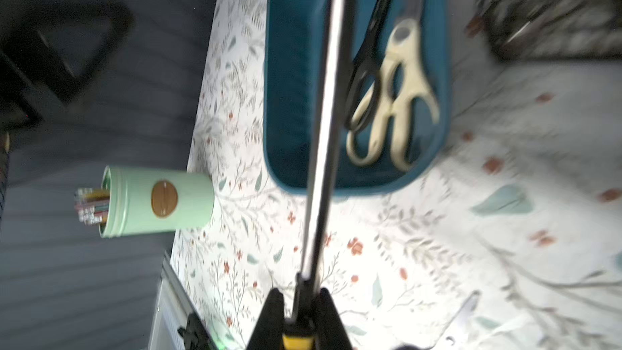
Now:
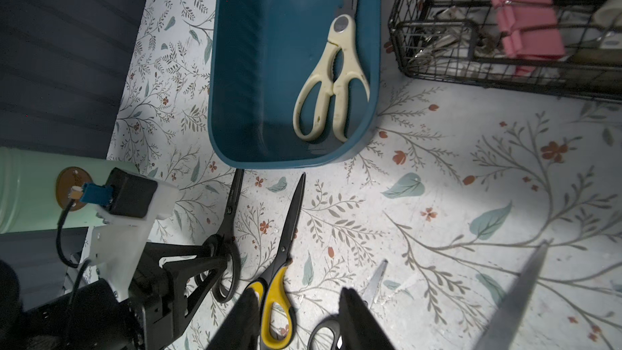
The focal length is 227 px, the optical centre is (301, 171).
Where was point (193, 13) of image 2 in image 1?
[251, 31]
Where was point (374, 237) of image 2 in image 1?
[460, 262]
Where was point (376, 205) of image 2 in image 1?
[461, 223]
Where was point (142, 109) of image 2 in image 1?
[212, 125]
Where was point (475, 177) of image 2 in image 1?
[621, 191]
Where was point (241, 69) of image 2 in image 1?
[298, 79]
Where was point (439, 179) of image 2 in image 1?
[556, 193]
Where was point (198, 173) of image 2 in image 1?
[260, 183]
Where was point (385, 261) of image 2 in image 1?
[477, 292]
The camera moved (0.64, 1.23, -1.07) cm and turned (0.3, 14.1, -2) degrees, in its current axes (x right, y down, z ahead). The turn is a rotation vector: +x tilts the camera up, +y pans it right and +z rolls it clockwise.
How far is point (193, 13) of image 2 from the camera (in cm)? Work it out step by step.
In image 1: (251, 31)
Lens distortion: small, but non-square pixels can throw off triangulation
Depth ≈ 36.8 cm
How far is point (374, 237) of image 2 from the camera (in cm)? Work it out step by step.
In image 1: (460, 262)
Lens distortion: small
Without the rotation = (460, 262) rotated by (-0.3, -14.1, 2) degrees = (385, 256)
Parallax in y = 256 - 237 = 19 px
Pixels from centre = 256 - 171 = 85 px
Depth = (focal length · move down - pixels from centre · move ahead) / parallax = (227 · 1.23 - 85 · (-1.07)) / 19 = (279.21 - (-90.95)) / 19 = 370.16 / 19 = 19.5 cm
